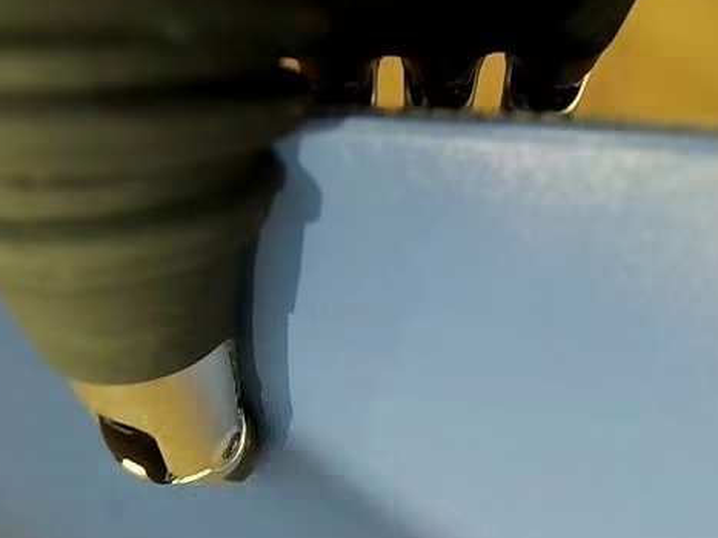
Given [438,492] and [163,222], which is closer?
[163,222]

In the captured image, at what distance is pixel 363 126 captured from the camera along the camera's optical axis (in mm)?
66

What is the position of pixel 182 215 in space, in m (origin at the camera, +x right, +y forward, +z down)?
(-0.022, 0.060, -0.007)

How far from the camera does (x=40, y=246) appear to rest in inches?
2.26

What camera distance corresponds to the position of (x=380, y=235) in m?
0.069

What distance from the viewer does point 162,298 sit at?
2.59 inches

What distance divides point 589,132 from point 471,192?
0.55 inches

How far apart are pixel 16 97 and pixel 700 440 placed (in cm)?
8.6

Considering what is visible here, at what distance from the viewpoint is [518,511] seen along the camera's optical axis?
74 mm

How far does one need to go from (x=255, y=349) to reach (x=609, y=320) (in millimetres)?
53

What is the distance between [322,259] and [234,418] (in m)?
0.036

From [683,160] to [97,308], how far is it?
7.1cm

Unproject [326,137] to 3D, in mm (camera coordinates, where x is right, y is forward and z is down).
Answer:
(-5, 68, -18)

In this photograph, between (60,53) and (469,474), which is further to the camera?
(469,474)

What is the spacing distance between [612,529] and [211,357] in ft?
0.208

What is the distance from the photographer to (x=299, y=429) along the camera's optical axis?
87 millimetres

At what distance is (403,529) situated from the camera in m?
0.086

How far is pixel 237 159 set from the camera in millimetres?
63

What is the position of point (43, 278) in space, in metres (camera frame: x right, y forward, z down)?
(-0.040, 0.060, 0.001)

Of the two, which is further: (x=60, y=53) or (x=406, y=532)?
(x=406, y=532)

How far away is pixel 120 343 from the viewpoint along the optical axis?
0.221 ft
